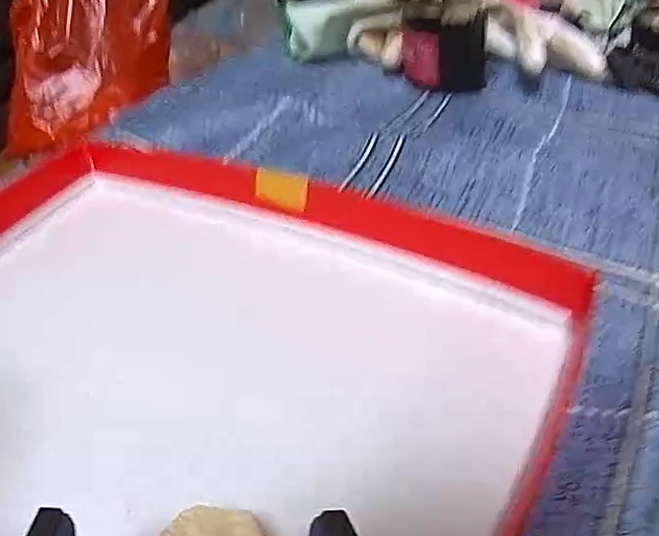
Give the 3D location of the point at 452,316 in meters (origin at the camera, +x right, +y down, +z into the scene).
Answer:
(0.045, 0.016, 0.219)

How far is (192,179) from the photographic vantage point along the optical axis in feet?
0.921

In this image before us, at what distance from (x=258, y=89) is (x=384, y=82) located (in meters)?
0.083

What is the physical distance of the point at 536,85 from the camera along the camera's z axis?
386mm

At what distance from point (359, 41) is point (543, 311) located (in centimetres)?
27.1

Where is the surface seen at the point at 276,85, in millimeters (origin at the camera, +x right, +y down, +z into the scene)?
(-30, -121, 391)

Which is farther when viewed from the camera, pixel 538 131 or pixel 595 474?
pixel 538 131

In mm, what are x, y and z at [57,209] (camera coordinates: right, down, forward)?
(-139, -34, 294)

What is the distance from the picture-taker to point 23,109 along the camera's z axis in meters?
0.791

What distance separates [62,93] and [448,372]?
78.2 centimetres

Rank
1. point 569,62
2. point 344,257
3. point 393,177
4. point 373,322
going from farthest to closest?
point 569,62 > point 393,177 > point 344,257 > point 373,322

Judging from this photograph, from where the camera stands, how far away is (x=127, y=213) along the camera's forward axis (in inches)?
11.19

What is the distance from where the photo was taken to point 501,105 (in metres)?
0.367

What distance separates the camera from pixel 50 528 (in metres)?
0.094

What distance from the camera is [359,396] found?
7.51 inches

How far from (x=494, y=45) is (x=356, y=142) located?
0.155 m

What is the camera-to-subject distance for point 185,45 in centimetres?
100.9

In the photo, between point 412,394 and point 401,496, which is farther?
point 412,394

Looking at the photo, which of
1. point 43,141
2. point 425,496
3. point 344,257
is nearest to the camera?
point 425,496

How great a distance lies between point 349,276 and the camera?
0.238 metres

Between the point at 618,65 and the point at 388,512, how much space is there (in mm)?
362

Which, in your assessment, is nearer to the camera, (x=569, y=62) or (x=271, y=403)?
(x=271, y=403)

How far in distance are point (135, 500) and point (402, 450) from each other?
81 mm
